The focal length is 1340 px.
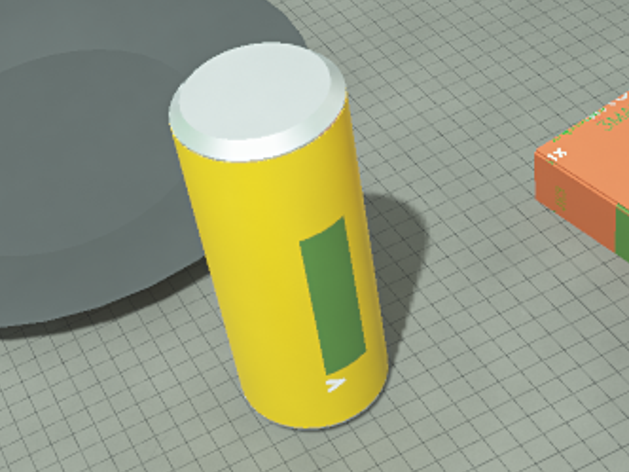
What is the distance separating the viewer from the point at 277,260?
409 millimetres

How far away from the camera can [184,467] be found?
18.43 inches

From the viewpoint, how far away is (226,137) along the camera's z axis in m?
0.383

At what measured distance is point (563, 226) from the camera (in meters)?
0.527

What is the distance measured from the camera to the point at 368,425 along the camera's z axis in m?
0.472

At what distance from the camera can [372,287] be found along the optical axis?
44.7cm

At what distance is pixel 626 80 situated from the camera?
0.582 meters
